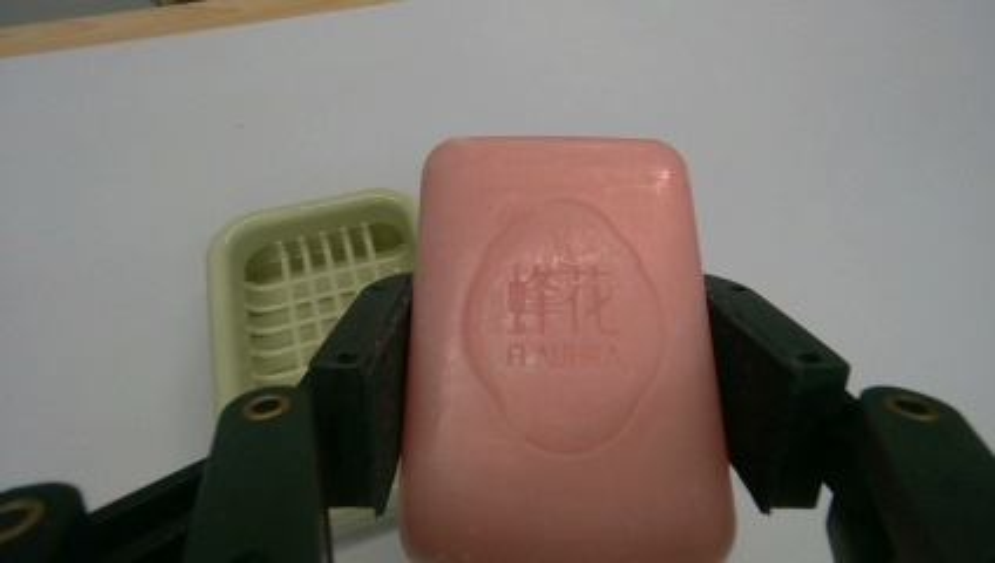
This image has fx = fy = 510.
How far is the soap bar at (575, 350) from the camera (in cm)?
8.2
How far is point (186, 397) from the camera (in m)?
0.196
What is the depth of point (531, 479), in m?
0.074
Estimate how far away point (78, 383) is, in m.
0.195
